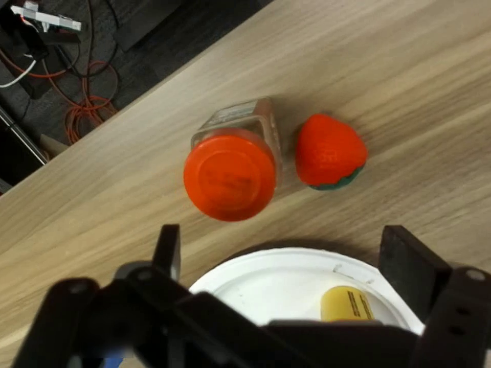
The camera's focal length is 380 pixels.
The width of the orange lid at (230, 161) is 0.043 metres.
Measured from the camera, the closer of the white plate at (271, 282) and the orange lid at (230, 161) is the orange lid.
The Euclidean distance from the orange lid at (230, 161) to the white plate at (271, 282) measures 0.175 metres.
